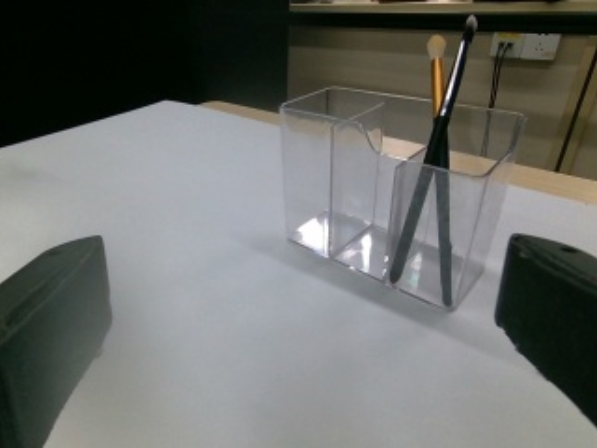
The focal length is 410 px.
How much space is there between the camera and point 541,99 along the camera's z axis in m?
1.31

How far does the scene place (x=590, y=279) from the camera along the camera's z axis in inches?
2.78

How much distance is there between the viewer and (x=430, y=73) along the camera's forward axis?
1.48 meters

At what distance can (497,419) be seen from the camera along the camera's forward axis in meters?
0.18

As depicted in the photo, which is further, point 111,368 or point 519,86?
point 519,86

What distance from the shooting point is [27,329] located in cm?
5.5

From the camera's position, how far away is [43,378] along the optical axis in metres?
0.06

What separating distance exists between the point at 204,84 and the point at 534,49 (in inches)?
40.43

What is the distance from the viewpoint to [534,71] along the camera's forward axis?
128.5cm

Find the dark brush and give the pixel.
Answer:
(435,159)

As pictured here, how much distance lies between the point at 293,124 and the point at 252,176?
0.16 meters

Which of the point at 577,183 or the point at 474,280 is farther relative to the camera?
the point at 577,183

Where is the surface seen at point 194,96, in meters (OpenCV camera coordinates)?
(-0.359, -0.442, 1.376)

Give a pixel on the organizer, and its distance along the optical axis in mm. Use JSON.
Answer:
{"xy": [394, 191], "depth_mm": 224}

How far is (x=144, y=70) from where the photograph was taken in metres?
1.23

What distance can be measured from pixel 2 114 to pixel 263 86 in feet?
2.63

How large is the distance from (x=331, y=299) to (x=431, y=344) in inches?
2.42

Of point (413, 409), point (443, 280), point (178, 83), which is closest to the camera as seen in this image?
point (413, 409)

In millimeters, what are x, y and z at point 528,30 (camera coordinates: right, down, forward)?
(514, -433, 945)
